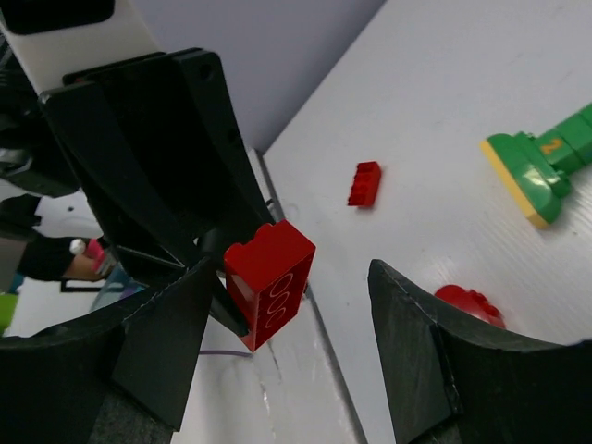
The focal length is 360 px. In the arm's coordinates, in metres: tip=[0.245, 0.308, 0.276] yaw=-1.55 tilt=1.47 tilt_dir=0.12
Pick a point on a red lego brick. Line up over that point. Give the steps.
Red lego brick: pixel (268, 268)
Where the gripper would land: (523, 354)
Error right in the image ~ 0.001 m
Error up in the image ~ -0.005 m (measured parallel to the ground, though from here the point appears above the landing spot)
Image right, in the arm's axes = (cos(yaw), sin(yaw)) = (cos(-1.55), sin(-1.55)) = (0.021, -1.000)
Image up, in the arm's axes = (-sin(yaw), cos(yaw)) = (1.000, 0.021)
Move = error right * image right + error up * image up = 0.001 * (0.021, -1.000) + (-0.005) * (1.000, 0.021) = (-0.005, -0.001) m
New position = tip + move = (0.245, 0.308) + (-0.005, -0.001) = (0.240, 0.307) m
Distance to move = sqrt((-0.005)**2 + (-0.001)**2) = 0.005 m
Lined up already (within 0.02 m)? 0.005 < 0.02, so yes
